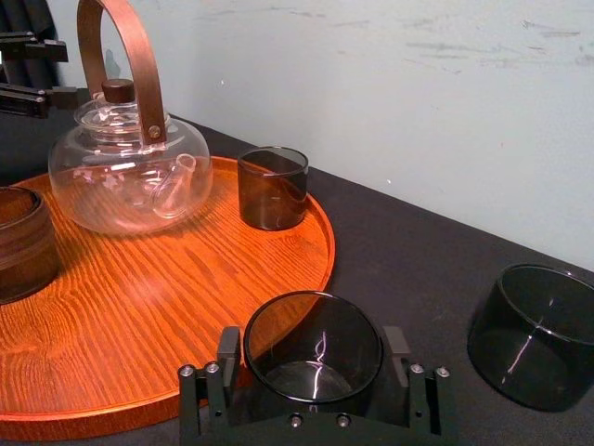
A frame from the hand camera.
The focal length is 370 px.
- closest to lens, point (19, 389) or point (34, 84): point (19, 389)
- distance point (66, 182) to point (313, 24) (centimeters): 31.3
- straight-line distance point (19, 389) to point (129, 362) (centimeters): 5.6
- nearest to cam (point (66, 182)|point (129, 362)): point (129, 362)
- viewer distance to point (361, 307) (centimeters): 27.2
